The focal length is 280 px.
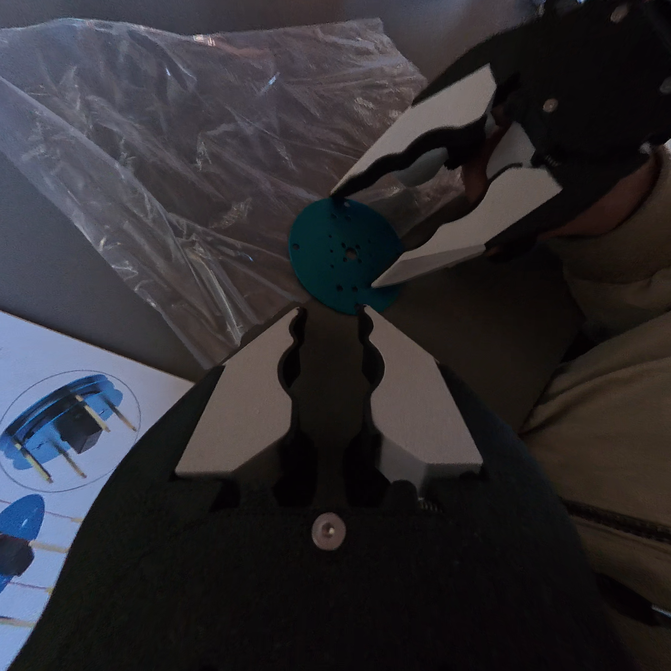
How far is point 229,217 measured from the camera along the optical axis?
161 millimetres

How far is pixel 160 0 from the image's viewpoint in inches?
7.31

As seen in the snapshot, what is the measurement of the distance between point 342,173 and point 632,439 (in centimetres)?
23.0

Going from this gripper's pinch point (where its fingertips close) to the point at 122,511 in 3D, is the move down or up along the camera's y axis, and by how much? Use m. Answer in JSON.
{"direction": "down", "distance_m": 0.049}

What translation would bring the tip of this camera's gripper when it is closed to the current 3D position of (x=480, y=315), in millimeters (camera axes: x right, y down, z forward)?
(106, -1, 54)

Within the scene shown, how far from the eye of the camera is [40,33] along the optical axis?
0.154 meters

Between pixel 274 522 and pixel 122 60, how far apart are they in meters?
0.253

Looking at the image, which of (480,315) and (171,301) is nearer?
(171,301)

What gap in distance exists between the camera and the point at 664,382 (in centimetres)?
14.8

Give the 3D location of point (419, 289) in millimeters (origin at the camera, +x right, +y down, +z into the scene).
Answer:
(58, -31, 194)

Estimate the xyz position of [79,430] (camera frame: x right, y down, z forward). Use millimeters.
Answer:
(-105, 39, 115)

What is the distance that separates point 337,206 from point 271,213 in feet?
0.143

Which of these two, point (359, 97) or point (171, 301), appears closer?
point (171, 301)

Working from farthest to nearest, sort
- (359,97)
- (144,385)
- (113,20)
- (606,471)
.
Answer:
(359,97) → (113,20) → (606,471) → (144,385)

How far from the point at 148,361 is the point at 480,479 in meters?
0.138

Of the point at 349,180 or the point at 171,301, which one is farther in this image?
the point at 349,180

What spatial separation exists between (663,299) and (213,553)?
0.280 meters

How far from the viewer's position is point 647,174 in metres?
0.160

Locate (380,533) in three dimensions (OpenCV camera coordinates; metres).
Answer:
(0.008, 0.035, 0.049)

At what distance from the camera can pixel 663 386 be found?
0.483 ft

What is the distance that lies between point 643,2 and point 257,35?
22.1 centimetres

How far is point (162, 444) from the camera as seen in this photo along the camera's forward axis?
6.9cm

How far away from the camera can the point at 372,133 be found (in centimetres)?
21.8

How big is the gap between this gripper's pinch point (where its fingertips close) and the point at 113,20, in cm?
22.2

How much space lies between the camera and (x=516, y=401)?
0.643ft

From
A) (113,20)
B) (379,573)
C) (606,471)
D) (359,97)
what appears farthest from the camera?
(359,97)

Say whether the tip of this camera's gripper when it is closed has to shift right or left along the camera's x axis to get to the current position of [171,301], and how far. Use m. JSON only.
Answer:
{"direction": "left", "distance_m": 0.081}
